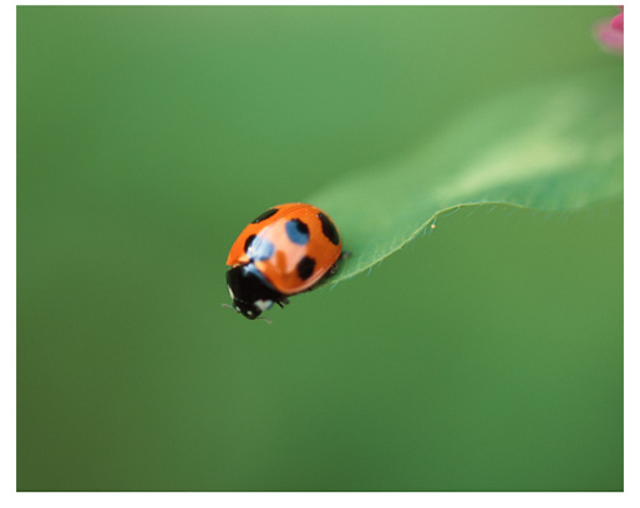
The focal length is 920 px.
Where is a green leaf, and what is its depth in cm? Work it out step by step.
Position in the image: (488, 166)
Endpoints: (339, 225), (620, 113)
Size in the image = sqrt((620 - 339)^2 + (225 - 113)^2) = 302 px
Physical size: about 1.5 cm
Depth = focal length * physical size / size in the image = 920 * 1.5 / 302 = 4.6 cm
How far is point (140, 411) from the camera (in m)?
0.06
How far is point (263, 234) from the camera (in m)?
0.05
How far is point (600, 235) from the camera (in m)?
0.06
